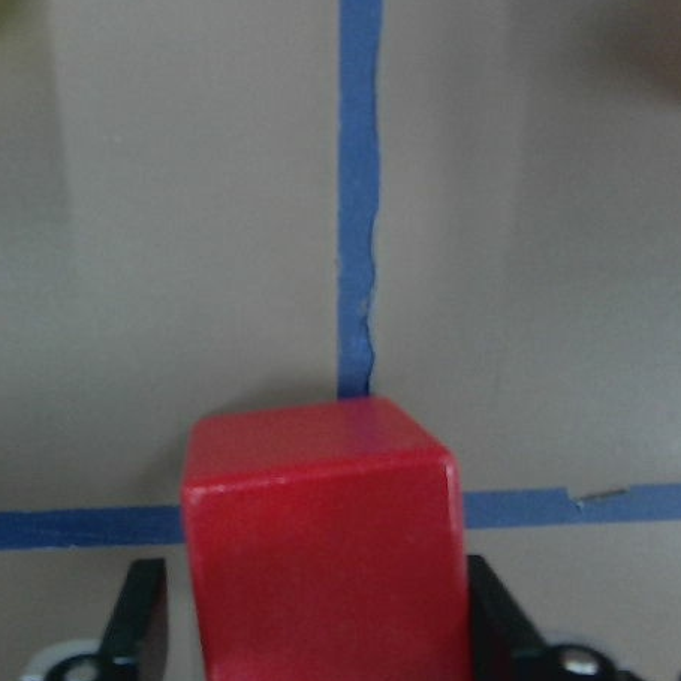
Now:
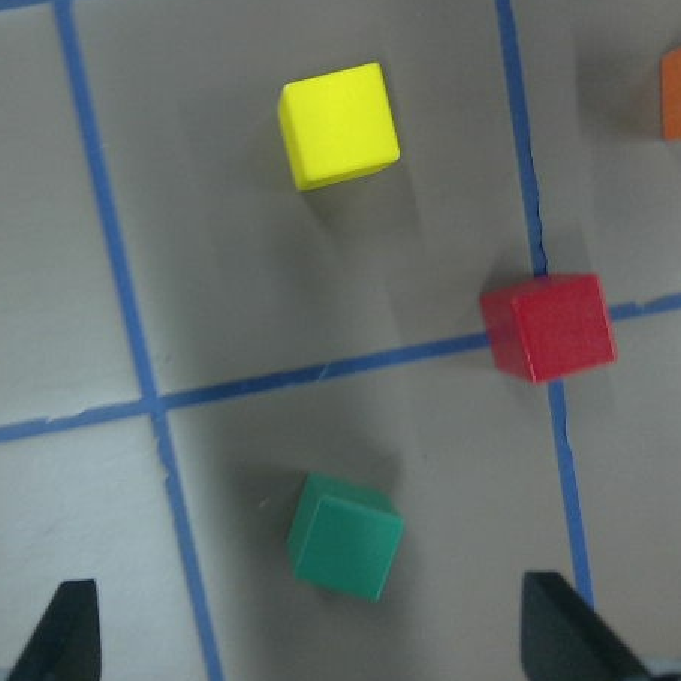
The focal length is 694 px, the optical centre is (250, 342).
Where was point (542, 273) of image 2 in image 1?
[358, 390]
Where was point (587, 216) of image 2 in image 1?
[488, 271]
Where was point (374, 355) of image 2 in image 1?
out of view
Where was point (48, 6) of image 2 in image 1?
out of view
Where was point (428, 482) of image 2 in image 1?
out of view
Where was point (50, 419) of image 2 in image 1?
out of view
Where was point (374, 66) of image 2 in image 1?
out of view
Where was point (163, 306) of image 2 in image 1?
out of view
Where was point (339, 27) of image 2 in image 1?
out of view
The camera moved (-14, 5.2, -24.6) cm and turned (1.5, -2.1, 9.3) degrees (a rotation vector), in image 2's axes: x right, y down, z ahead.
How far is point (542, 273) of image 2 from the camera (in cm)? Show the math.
Match in image 1: (358, 390)
Lens distortion: small
With the camera's turn undone = (358, 390) rotated by (-1.5, 2.1, -9.3) degrees = (392, 388)
Disparity in x = 392 - 542 = -150 px
Pixels from centre = 392 - 250 = 142 px
Depth = (focal length * move right - pixels from centre * move ahead) / disparity = (694 * (-14) - 142 * (-24.6)) / (-150) = (-9716 - (-3493.2)) / (-150) = -6222.8 / (-150) = 41.5 cm
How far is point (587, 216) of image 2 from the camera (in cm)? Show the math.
Match in image 1: (488, 271)
Lens distortion: small
With the camera's turn undone = (488, 271) rotated by (-1.5, 2.1, -9.3) degrees = (503, 248)
Disparity in x = 503 - 587 = -84 px
Pixels from centre = 503 - 250 = 253 px
Depth = (focal length * move right - pixels from centre * move ahead) / disparity = (694 * (-14) - 253 * (-24.6)) / (-84) = (-9716 - (-6223.8)) / (-84) = -3492.2 / (-84) = 41.6 cm
